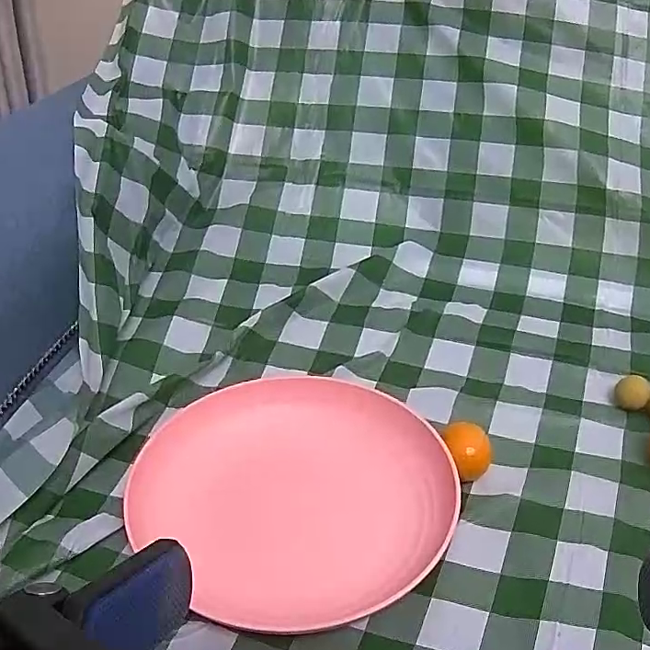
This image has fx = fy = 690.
I'm curious how wide the pink plate is. Approximately 0.198 m.
If I'm looking through this camera, how far away is the pink plate? Approximately 0.409 m.
Depth reading at the checked cloth? Approximately 0.605 m.
